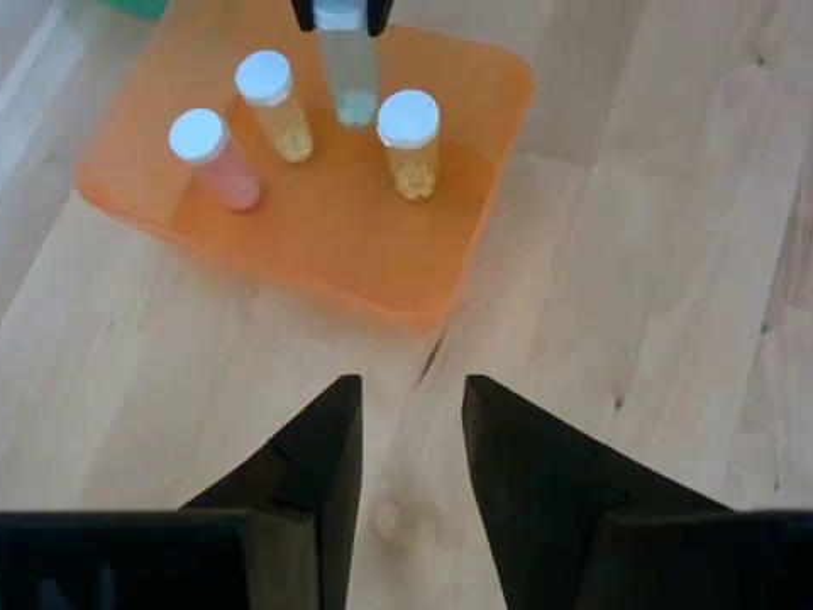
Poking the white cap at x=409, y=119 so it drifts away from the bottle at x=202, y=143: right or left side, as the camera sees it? Left.
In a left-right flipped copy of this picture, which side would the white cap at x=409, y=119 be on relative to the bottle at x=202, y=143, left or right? Left.
